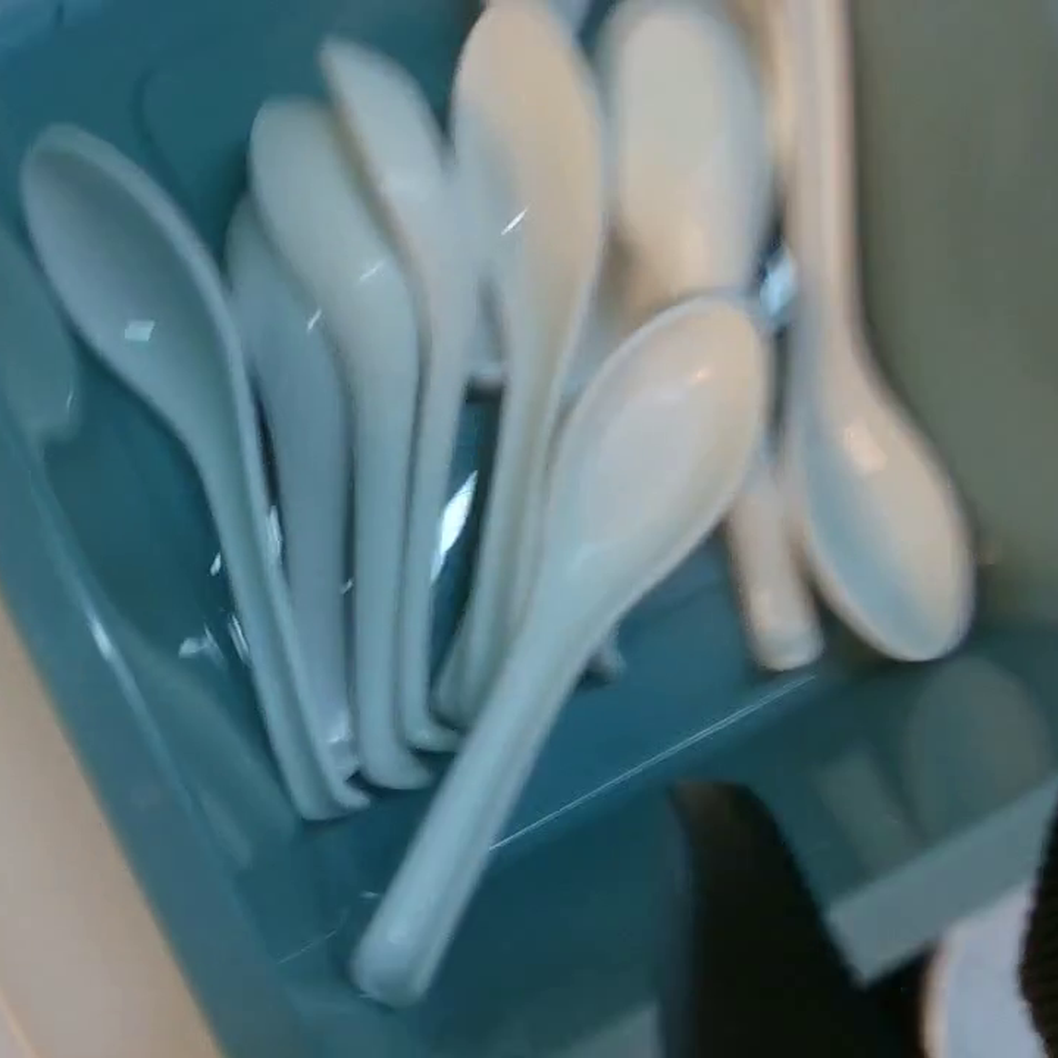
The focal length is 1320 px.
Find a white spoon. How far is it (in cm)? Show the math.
Pixel: (620, 485)
Endpoints: (363, 989), (737, 299)
Size in the image = sqrt((737 - 363)^2 + (989 - 299)^2) = 785 px
True size ≈ 15.1 cm
Depth = focal length * true size / size in the image = 1320 * 15.1 / 785 = 25.4 cm
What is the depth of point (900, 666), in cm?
30.5
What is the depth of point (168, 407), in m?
0.282
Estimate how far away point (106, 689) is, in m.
0.200
